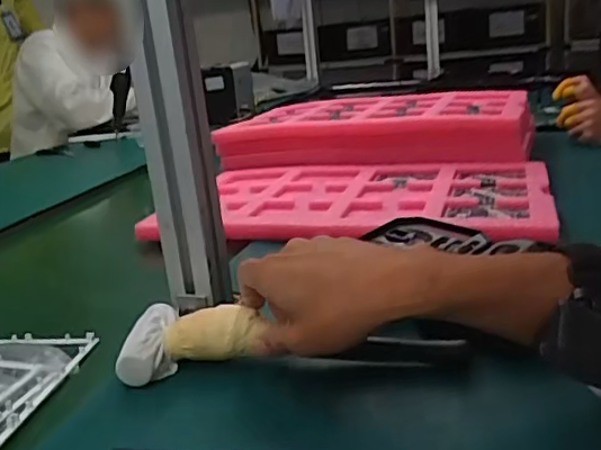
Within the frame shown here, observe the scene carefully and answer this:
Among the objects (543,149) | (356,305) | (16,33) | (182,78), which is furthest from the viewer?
(16,33)

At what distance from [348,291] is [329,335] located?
1.27 inches

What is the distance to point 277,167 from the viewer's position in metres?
1.016

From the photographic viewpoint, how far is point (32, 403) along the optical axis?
456mm

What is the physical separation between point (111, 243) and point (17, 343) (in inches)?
16.65

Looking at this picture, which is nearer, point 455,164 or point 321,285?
point 321,285

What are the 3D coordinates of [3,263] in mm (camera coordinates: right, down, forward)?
(-386, 51, 842)

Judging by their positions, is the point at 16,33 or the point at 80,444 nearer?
the point at 80,444

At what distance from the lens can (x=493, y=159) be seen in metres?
0.937

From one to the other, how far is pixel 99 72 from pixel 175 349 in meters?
1.379

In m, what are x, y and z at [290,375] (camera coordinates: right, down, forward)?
(-0.007, 0.108, 0.467)

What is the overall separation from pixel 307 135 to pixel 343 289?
0.690m

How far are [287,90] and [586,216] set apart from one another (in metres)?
1.342

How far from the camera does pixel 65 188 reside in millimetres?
1504

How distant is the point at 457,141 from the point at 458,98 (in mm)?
234

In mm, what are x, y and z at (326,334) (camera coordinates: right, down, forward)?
(16, 65, 381)

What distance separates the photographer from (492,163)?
0.930 meters

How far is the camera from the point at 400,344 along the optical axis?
1.473 ft

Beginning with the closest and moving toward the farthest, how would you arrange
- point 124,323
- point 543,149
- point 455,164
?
1. point 124,323
2. point 455,164
3. point 543,149

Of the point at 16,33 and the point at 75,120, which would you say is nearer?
the point at 75,120

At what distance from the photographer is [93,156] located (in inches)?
60.61

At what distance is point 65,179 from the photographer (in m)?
1.506

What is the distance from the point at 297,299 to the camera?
383 millimetres
